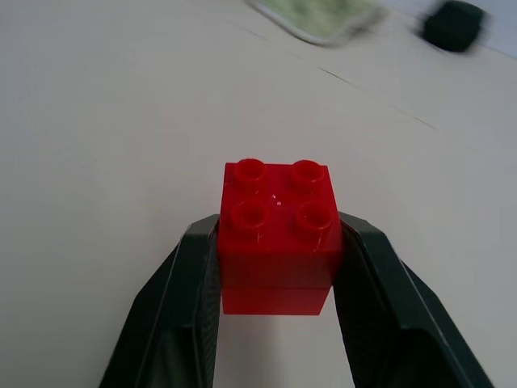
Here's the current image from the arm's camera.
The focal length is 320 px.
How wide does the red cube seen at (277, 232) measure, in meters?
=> Around 0.030 m across.
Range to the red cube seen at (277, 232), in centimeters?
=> 7.7 cm.
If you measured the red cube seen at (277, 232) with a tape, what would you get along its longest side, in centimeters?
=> 4.5 cm or so.
